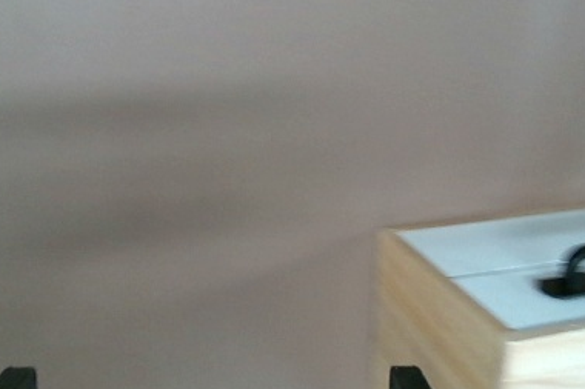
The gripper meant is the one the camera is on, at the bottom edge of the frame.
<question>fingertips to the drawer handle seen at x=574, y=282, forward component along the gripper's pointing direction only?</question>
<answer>27.6 cm</answer>
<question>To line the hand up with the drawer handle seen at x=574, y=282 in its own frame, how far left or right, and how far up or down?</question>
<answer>25.1 cm right / 5.8 cm down</answer>
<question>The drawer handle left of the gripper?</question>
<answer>no</answer>
